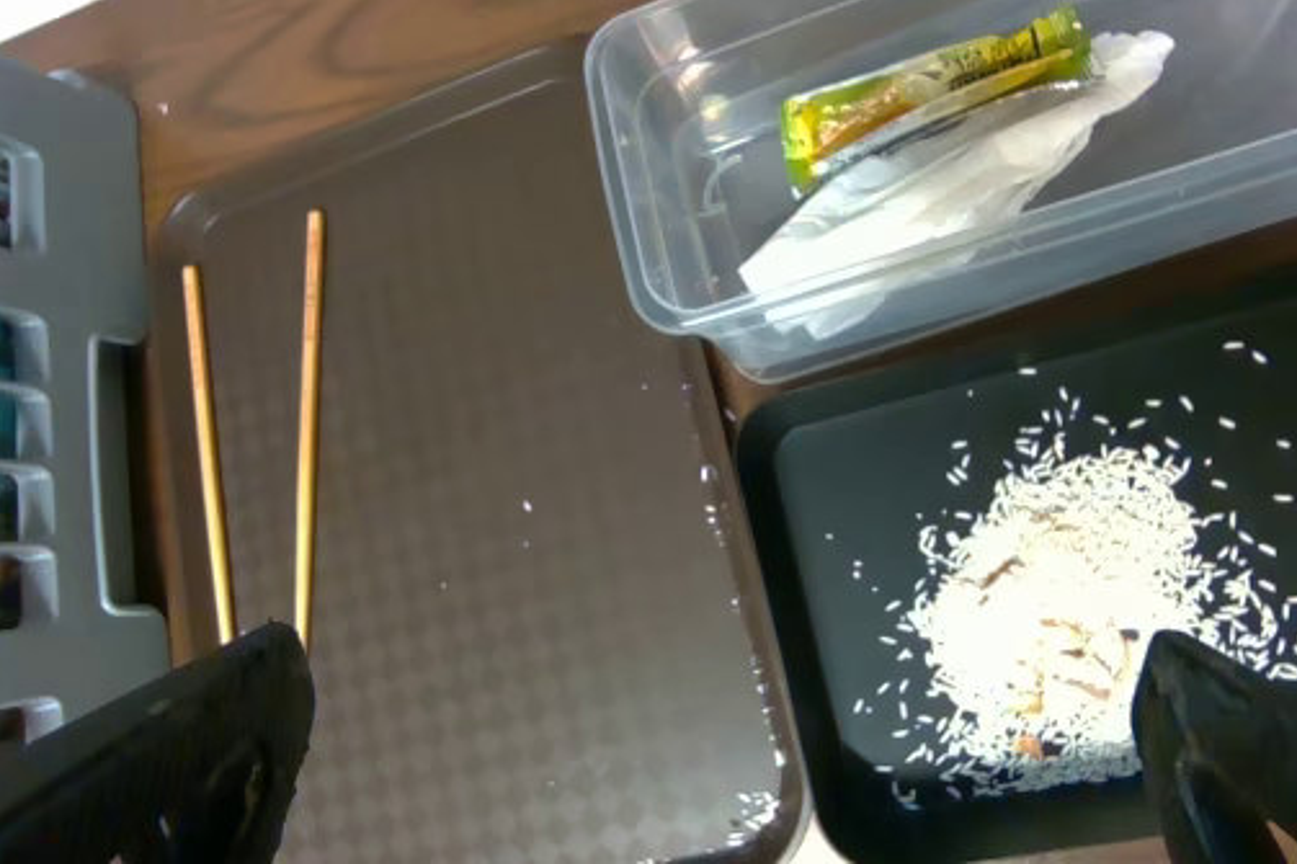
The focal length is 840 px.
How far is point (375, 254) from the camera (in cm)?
44.7
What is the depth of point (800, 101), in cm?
37.7
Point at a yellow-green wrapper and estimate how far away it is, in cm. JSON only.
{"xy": [1004, 63], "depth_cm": 35.3}
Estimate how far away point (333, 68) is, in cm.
47.6
